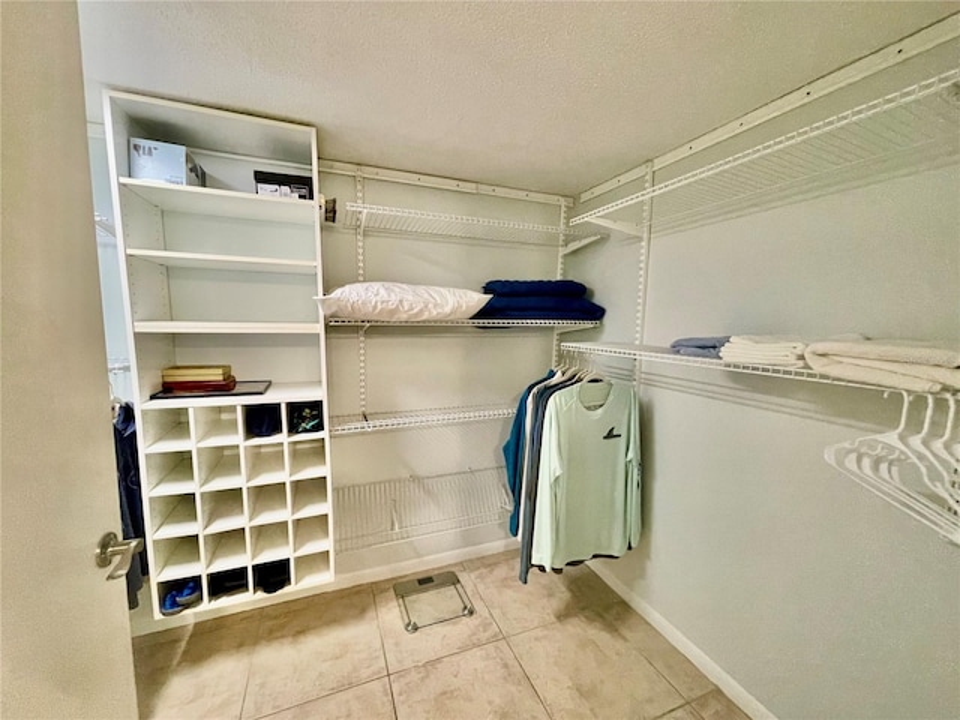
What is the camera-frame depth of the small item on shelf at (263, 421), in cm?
148.1
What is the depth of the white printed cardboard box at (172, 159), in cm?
129.9
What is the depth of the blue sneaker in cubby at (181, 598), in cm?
148.2
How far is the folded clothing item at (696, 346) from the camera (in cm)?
123.1
